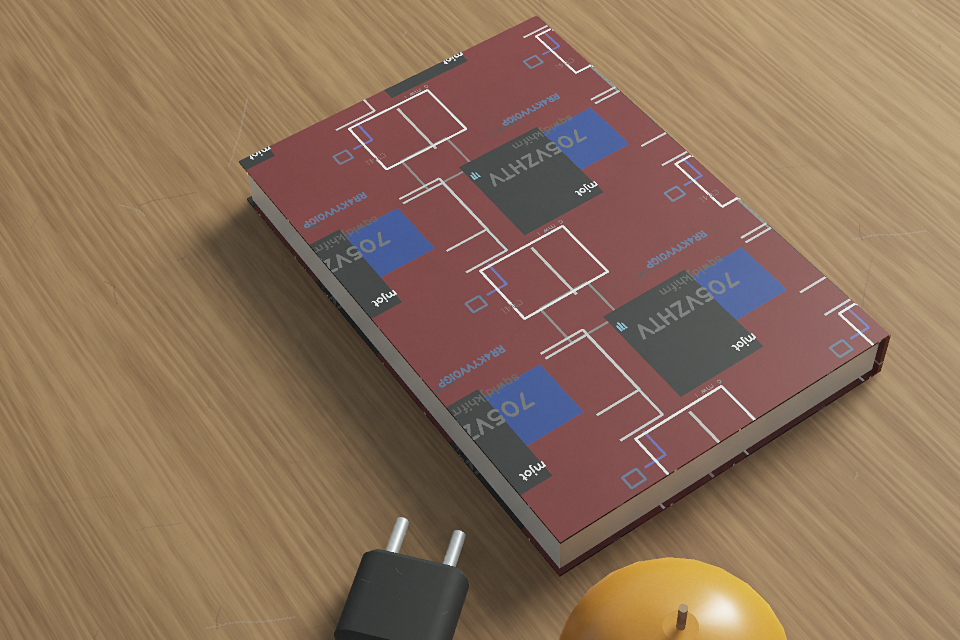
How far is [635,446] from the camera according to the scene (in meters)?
0.507

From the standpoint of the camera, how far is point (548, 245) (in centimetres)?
56.2

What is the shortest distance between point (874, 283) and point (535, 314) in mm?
129

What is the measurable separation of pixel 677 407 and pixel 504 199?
11.0 cm

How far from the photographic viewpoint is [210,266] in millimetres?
589

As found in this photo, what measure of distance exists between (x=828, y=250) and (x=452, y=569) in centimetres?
19.7

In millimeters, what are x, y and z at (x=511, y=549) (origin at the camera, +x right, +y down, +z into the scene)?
(10, 74, 510)

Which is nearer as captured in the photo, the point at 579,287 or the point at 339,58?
the point at 579,287

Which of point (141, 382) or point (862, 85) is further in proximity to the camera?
point (862, 85)

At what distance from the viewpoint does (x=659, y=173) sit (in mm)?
582

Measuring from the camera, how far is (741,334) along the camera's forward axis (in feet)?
1.752

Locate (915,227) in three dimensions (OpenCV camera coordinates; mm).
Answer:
(163, -35, 590)

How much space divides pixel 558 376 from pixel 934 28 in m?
0.253

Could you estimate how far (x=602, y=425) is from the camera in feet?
1.682

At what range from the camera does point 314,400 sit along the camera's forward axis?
549 millimetres

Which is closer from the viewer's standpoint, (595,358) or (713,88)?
(595,358)

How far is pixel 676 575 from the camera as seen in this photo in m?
0.435
